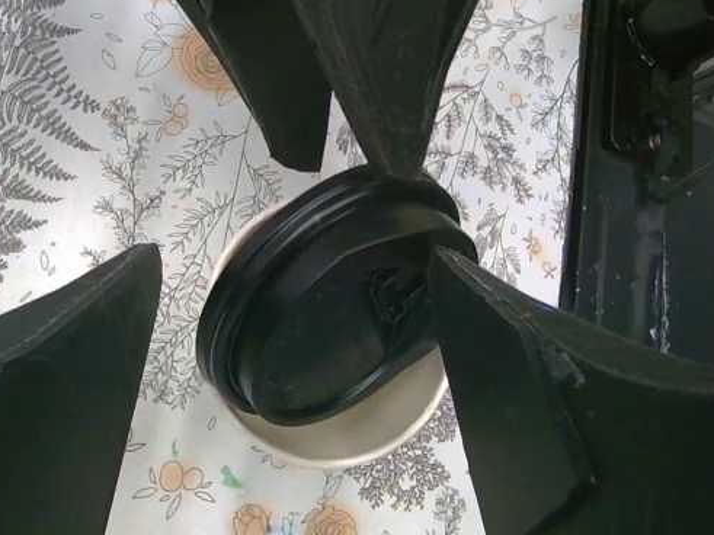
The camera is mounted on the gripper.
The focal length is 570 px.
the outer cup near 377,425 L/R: right
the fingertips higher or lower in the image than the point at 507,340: higher
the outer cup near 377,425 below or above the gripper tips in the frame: below
